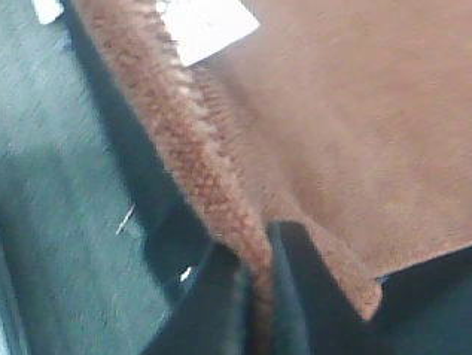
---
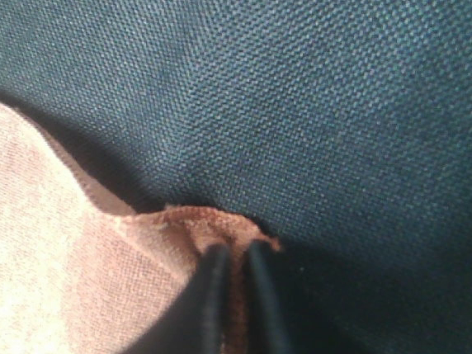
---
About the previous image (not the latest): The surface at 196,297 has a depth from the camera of 9.6 cm.
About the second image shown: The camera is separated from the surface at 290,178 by 10.9 cm.
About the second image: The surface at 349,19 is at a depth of 9.9 cm.
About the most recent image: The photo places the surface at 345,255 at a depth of 10.5 cm.
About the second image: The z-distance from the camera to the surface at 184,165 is 11.7 cm.
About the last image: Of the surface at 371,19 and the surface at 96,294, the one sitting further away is the surface at 96,294.
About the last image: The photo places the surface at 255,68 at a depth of 10.9 cm.
